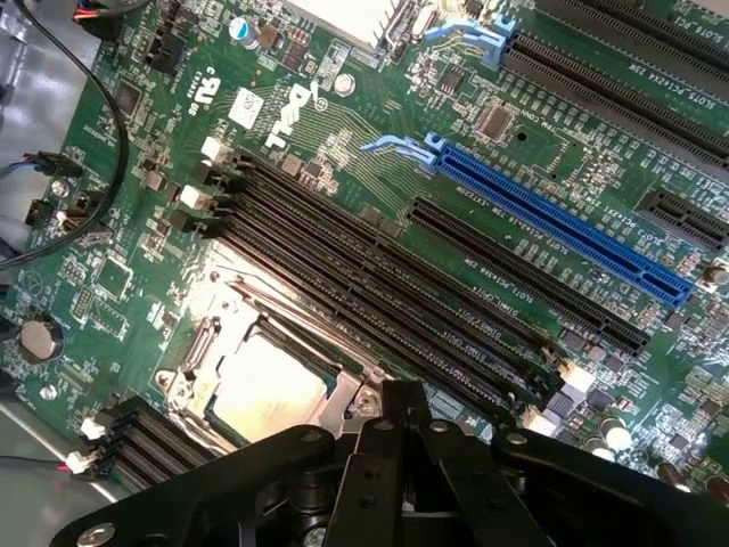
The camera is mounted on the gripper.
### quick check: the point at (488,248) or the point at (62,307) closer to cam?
the point at (488,248)

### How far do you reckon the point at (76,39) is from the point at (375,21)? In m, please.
I get 0.149 meters.

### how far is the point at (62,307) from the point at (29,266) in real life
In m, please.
~0.027 meters

